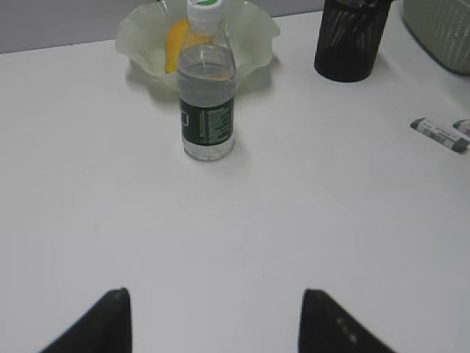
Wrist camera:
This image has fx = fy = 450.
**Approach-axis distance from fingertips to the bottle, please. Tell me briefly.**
Close to 13.3 in.

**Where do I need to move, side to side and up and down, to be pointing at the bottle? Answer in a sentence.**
That's 0.1 in left and 1.5 in up.

